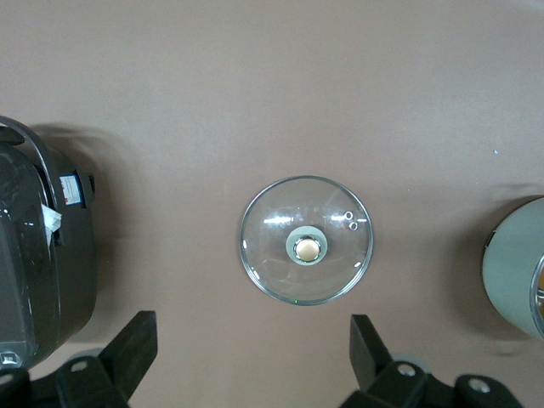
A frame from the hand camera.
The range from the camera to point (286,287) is 24 inches.
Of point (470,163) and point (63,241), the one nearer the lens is point (63,241).
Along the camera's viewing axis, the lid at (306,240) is 21 inches out.
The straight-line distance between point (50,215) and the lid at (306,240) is 15 inches.
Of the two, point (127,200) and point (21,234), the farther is point (127,200).
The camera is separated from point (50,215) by 18 inches.
